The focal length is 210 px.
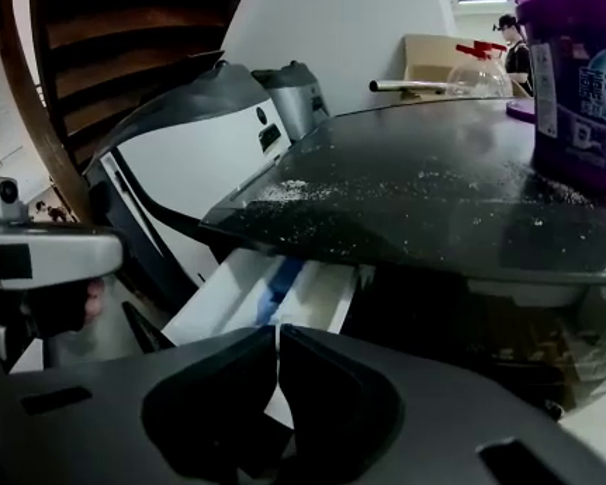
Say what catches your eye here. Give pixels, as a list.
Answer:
- purple tub (598, 76)

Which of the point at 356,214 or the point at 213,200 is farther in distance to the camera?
the point at 213,200

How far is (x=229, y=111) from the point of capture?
1.370 feet

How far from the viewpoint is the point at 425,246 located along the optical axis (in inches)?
4.88

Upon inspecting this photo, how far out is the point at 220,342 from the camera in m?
0.083

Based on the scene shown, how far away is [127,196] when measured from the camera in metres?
0.464

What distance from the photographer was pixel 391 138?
0.288 m

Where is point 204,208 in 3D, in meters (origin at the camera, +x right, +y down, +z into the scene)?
(-0.235, -0.079, 0.471)

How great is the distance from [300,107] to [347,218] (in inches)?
39.34

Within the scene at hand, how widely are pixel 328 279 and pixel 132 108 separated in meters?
1.696

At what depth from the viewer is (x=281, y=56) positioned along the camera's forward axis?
44.91 inches

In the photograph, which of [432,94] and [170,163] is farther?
[432,94]

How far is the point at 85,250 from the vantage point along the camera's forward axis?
0.081 meters

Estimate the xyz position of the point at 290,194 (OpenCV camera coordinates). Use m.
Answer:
(-0.014, -0.053, 0.231)

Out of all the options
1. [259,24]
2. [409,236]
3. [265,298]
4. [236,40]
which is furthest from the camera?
[236,40]

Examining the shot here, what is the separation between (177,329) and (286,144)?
64.4 centimetres

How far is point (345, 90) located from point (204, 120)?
1.232 m

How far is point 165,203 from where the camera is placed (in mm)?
458
